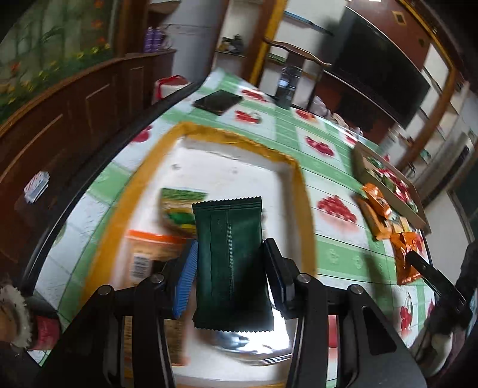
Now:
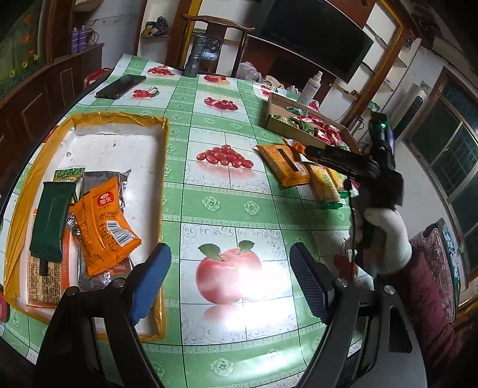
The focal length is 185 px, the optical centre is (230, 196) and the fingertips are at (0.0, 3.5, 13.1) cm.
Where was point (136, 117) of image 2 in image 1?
[264, 148]
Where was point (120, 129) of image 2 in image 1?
[240, 155]
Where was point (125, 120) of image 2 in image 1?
[249, 147]
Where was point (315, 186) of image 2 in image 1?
[394, 242]
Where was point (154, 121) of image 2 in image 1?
[282, 157]
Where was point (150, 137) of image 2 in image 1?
[272, 172]
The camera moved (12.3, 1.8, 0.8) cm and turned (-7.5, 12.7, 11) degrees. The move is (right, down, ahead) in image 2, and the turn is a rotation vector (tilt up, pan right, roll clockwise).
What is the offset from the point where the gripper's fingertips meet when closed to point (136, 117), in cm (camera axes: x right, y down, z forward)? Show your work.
Match in image 1: (264, 148)
Lens distortion: too large to triangulate
Depth by eye ≈ 24.8 cm
Right of the camera ≈ -14.9 cm
Down from the camera ≈ -12.6 cm
From the fingertips = (right, down, depth) − fingertips = (-14.9, -12.6, 24.8) − (0.0, 3.5, 13.1) = (-14.9, -16.1, 11.7) cm
Between the fingers? no
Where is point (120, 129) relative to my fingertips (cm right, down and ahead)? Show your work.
Match in image 1: (240, 155)
Lens distortion: too large to triangulate
Depth by eye ≈ 25.0 cm
Right of the camera ≈ -18.0 cm
Down from the camera ≈ -11.0 cm
From the fingertips = (right, down, depth) − fingertips = (-18.0, -11.0, 25.0) − (0.0, 3.5, 13.1) = (-18.0, -14.5, 11.9) cm
Between the fingers? no
